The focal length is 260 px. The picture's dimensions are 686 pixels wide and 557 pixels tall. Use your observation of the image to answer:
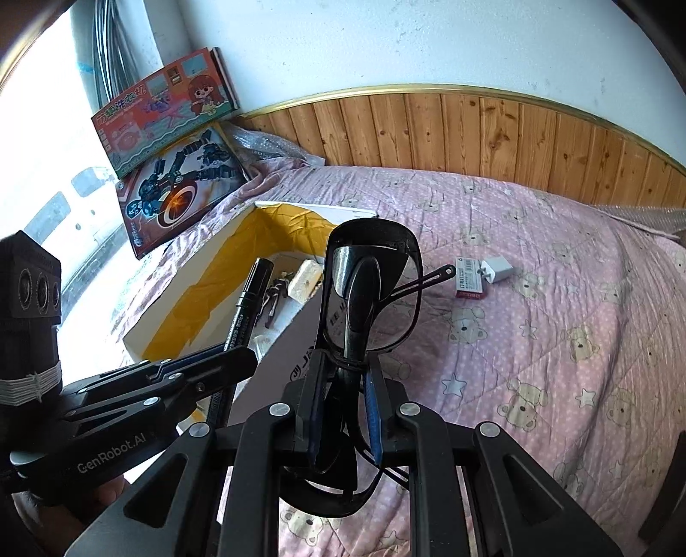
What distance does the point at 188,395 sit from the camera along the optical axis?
3.77 inches

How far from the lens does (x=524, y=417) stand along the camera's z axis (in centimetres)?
21.0

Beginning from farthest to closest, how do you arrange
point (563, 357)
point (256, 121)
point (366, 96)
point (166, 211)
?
point (256, 121)
point (166, 211)
point (366, 96)
point (563, 357)

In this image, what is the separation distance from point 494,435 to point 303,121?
0.83 metres

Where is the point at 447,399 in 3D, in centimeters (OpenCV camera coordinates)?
(11.3, 11.7, 25.1)

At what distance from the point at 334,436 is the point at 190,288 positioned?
33.3cm

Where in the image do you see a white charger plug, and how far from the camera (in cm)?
[497, 269], 32.4 cm

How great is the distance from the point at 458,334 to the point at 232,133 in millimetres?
880

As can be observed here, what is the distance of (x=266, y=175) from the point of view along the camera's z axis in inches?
29.26

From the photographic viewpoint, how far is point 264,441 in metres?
0.06

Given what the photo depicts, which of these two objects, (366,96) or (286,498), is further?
(366,96)

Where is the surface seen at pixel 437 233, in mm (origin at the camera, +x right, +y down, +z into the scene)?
(165, -99, 434)

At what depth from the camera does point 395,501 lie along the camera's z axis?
189 mm

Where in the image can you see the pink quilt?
[557, 342]

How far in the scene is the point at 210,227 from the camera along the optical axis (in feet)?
2.07

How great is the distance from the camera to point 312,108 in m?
0.62

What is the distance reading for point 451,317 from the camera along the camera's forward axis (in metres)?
0.32

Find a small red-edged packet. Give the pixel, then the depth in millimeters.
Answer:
(469, 279), 336 millimeters

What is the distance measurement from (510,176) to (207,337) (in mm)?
720

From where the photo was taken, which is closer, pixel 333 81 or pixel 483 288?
pixel 483 288
